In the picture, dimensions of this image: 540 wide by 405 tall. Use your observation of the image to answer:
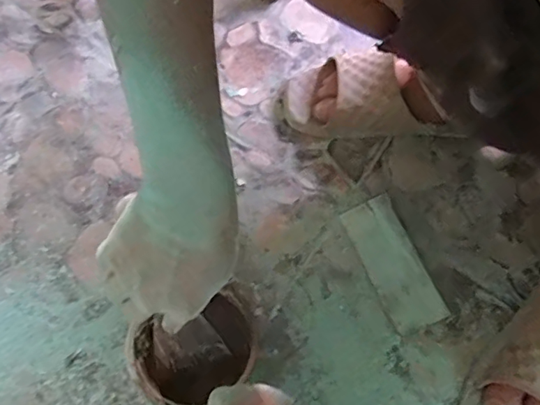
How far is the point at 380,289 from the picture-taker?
1.664 ft

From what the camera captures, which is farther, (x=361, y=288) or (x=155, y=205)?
(x=361, y=288)

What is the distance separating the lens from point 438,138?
1.890ft

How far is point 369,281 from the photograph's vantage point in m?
0.51

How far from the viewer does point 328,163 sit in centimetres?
57.2

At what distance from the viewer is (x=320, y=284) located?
511mm

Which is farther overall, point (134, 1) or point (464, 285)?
point (464, 285)

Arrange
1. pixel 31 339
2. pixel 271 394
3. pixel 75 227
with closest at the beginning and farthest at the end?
pixel 271 394
pixel 31 339
pixel 75 227

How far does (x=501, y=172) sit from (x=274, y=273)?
28.0cm

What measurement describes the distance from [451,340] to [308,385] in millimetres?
148

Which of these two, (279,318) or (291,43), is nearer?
(279,318)

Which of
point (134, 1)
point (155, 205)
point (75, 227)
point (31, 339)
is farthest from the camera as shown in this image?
point (75, 227)

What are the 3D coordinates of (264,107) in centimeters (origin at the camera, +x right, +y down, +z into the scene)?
(-0.6, -11.6, 60.4)

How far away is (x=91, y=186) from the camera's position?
1.823ft

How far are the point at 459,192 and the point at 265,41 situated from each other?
1.012 ft

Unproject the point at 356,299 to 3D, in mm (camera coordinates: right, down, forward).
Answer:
(88, 98, 505)

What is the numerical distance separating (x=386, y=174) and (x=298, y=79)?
15.8cm

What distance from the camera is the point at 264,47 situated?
2.120 feet

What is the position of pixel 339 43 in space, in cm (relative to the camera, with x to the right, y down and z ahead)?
(9.1, -20.7, 64.9)

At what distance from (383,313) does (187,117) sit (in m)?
0.32

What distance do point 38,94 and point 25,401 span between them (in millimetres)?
351

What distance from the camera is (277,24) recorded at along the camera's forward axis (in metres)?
0.66

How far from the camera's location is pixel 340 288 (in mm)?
509
